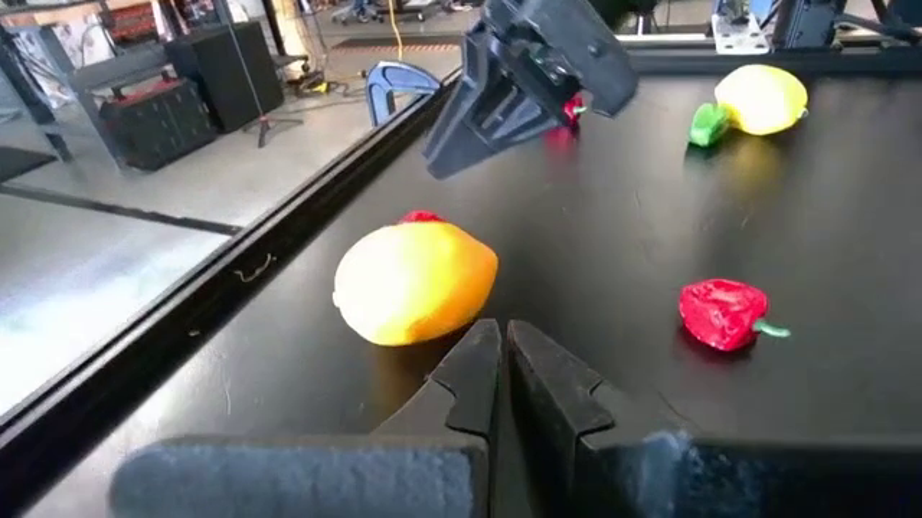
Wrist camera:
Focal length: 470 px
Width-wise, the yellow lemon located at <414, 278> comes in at 7.6cm.
